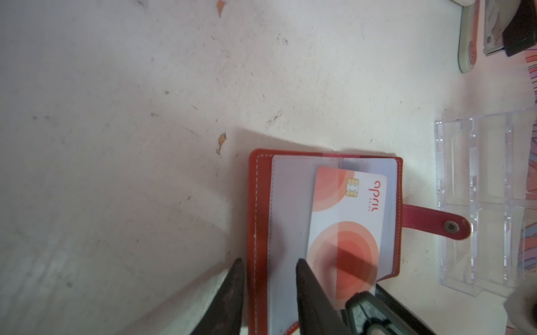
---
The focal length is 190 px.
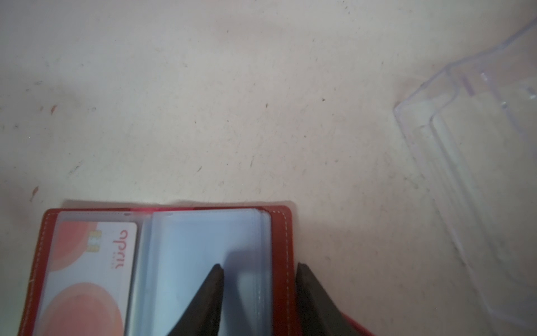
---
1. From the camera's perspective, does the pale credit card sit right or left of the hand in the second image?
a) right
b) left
b
